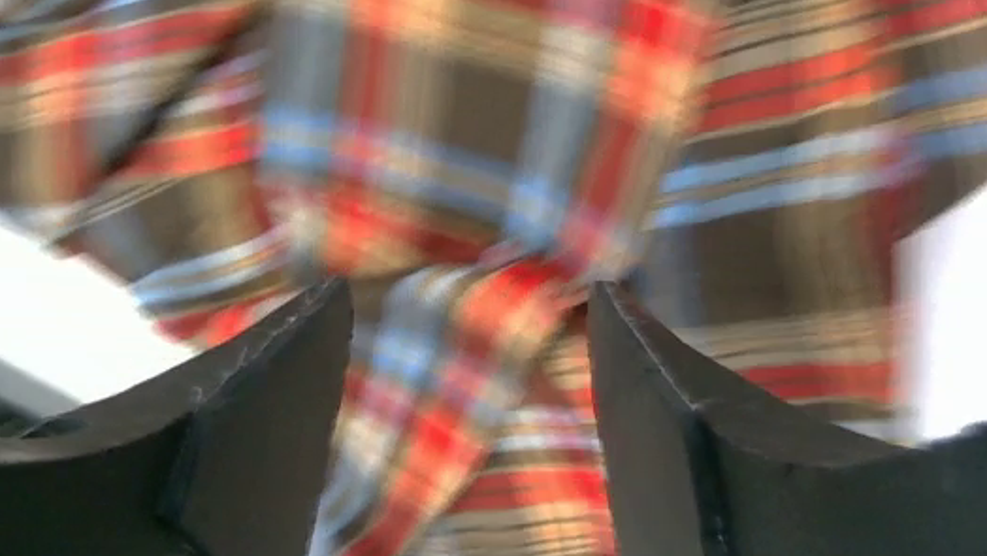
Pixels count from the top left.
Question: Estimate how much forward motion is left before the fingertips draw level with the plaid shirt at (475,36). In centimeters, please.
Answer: 16.0

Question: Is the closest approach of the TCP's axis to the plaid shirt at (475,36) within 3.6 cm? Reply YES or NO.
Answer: NO

